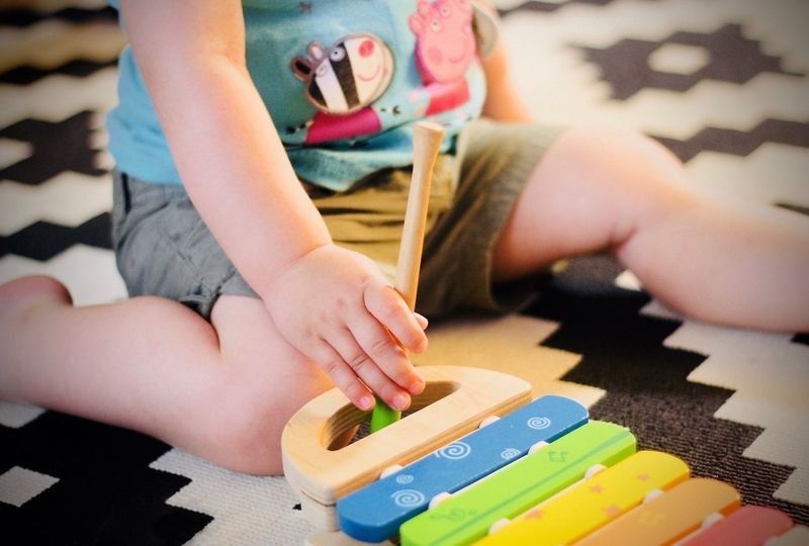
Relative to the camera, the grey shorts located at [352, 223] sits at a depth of 105.9 centimetres.
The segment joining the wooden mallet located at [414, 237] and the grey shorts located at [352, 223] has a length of 20.6 centimetres.
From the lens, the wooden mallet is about 85.7 centimetres away.
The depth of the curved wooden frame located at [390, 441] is 82.7 centimetres.
